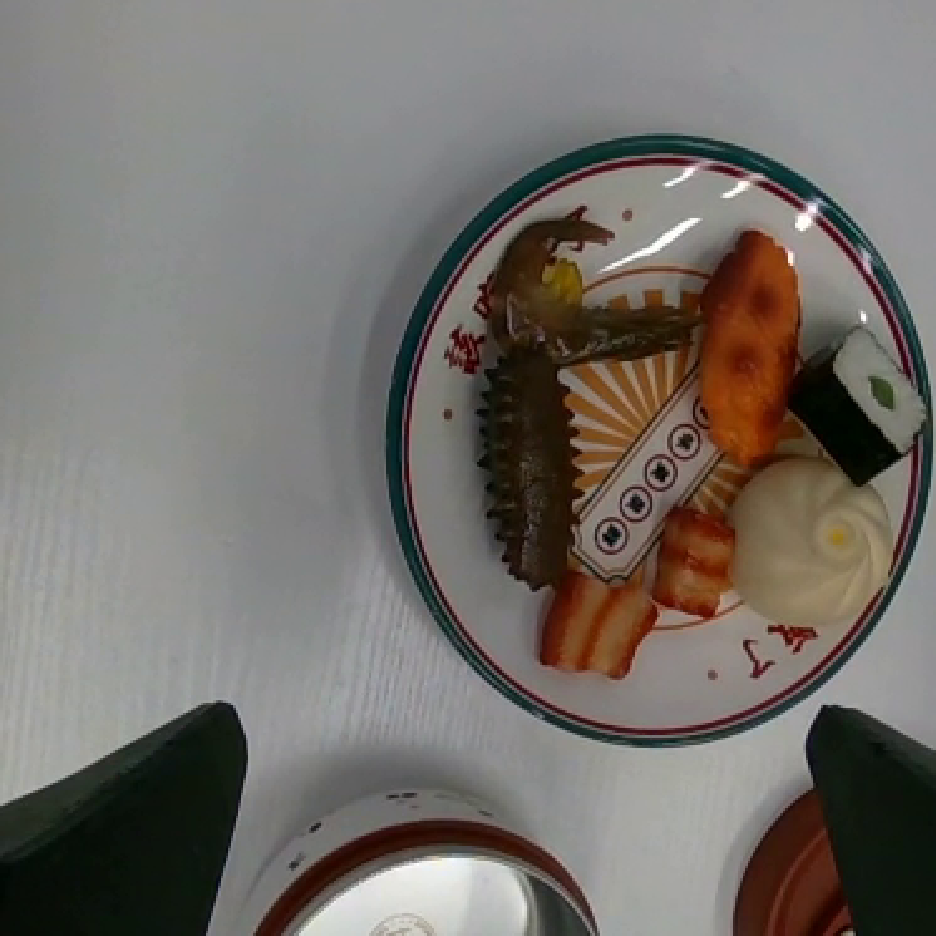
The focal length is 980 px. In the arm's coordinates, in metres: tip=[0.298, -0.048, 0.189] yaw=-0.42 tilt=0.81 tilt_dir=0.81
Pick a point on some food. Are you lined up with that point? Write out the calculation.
Food: pixel (811, 558)
Spot straight below the gripper: (355, 603)
Error right in the picture ≈ 0.142 m
Error up in the picture ≈ 0.016 m
Picture right, in the arm's axes = (cos(yaw), sin(yaw)) = (cos(-0.42), sin(-0.42)) = (0.913, -0.408)
Picture up, in the arm's axes = (-sin(yaw), cos(yaw)) = (0.408, 0.913)
Move = error right · picture right + error up · picture up = 0.142 · (0.913, -0.408) + 0.016 · (0.408, 0.913) = (0.136, -0.043) m
New position = tip + move = (0.298, -0.048) + (0.136, -0.043) = (0.434, -0.091) m
Distance to move = √(0.136² + (-0.043)²) = 0.143 m
Lined up (within 0.02 m)? 0.143 ≥ 0.02, so no
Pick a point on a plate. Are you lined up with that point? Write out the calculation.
Plate: pixel (673, 194)
Spot straight below the gripper: (355, 603)
Error right in the picture ≈ 0.101 m
Error up in the picture ≈ 0.134 m
Picture right, in the arm's axes = (cos(yaw), sin(yaw)) = (cos(-0.42), sin(-0.42)) = (0.913, -0.408)
Picture up, in the arm's axes = (-sin(yaw), cos(yaw)) = (0.408, 0.913)
Move = error right · picture right + error up · picture up = 0.101 · (0.913, -0.408) + 0.134 · (0.408, 0.913) = (0.147, 0.081) m
New position = tip + move = (0.298, -0.048) + (0.147, 0.081) = (0.445, 0.033) m
Distance to move = √(0.147² + 0.081²) = 0.168 m
Lined up (within 0.02 m)? 0.168 ≥ 0.02, so no
